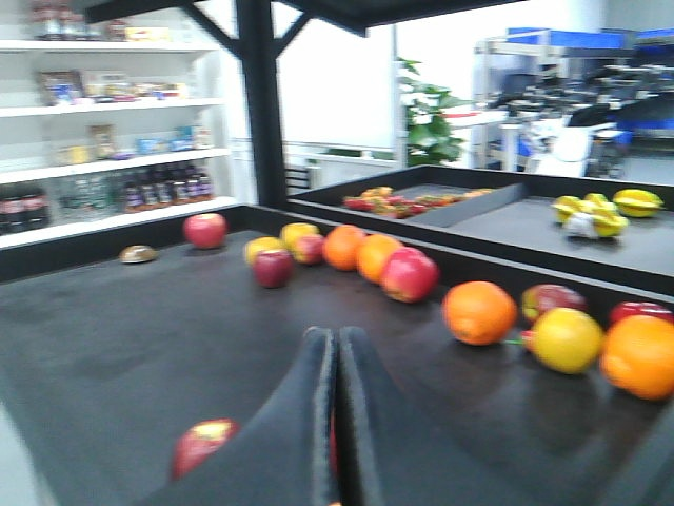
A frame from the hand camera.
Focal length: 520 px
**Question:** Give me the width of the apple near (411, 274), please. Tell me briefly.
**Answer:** The apple near (411, 274) has a width of 9.5 centimetres.

